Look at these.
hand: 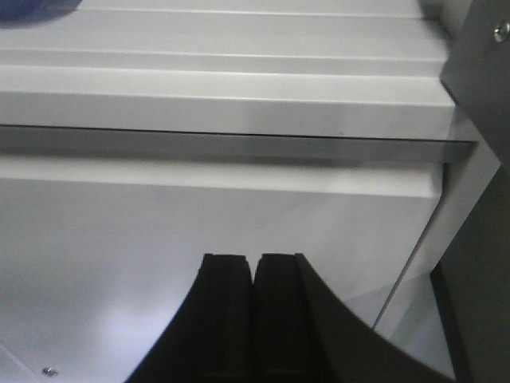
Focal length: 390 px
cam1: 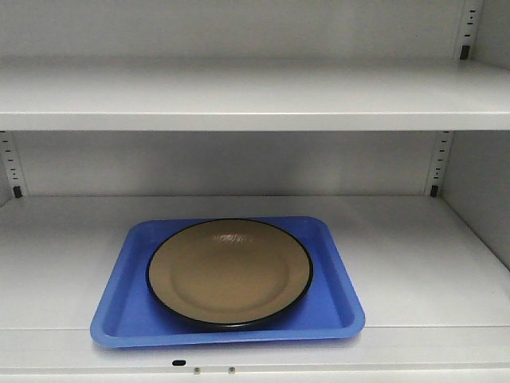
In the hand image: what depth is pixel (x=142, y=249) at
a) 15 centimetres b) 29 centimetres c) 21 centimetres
b
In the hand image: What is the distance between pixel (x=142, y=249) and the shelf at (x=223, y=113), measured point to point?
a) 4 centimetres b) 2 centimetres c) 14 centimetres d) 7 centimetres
c
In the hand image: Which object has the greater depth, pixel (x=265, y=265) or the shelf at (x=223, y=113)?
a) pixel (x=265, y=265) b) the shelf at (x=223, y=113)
b
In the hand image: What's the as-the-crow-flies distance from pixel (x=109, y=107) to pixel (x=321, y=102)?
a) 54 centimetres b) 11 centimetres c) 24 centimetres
b
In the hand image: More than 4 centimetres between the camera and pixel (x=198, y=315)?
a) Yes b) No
a
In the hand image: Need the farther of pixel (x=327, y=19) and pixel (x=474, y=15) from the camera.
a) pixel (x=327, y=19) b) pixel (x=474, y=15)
a
